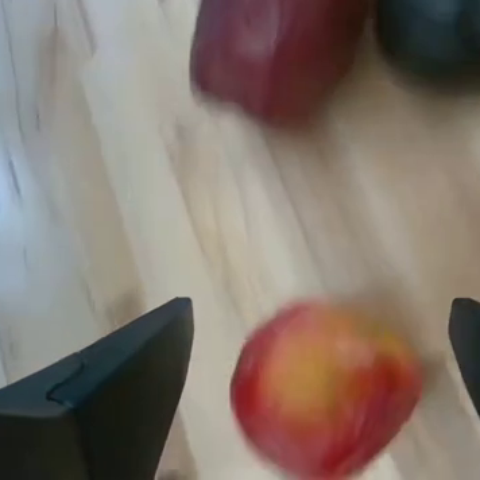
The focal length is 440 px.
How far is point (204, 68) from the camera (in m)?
0.165
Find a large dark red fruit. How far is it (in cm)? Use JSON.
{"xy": [274, 47], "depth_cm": 15.0}
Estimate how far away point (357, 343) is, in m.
0.135
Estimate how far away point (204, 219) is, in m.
0.221
